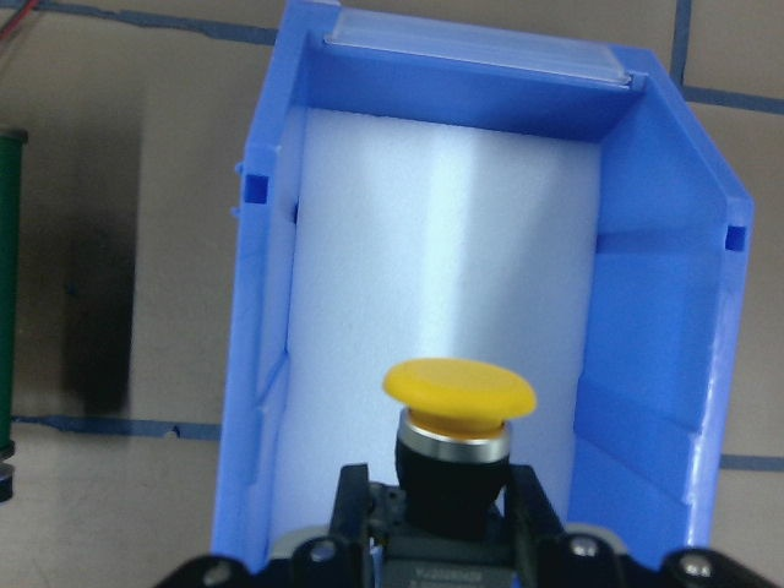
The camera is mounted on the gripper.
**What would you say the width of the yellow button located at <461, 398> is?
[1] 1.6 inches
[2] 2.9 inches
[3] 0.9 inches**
1

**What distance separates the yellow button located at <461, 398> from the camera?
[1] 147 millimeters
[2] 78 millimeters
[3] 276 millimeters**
1

